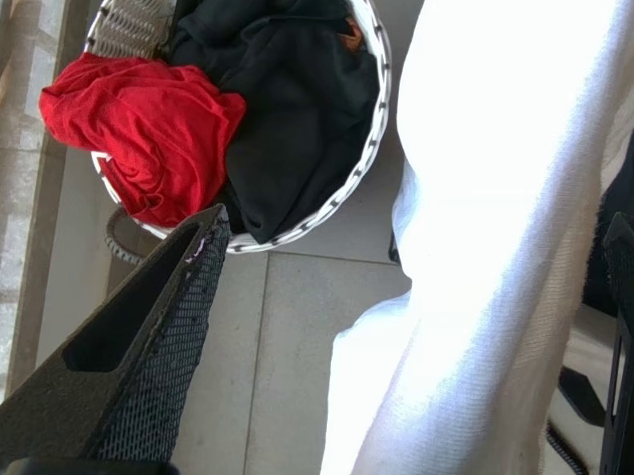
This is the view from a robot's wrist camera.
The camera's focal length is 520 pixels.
(1) If the robot turned its wrist camera as little as possible so that the red cloth at (139, 128) ended up dead centre, would it turn right or left?
A: right
B: left
Solution: B
(2) To shove the red cloth at (139, 128) toward the middle of the image, which side of it do you press on, left or right?
A: left
B: right
Solution: A
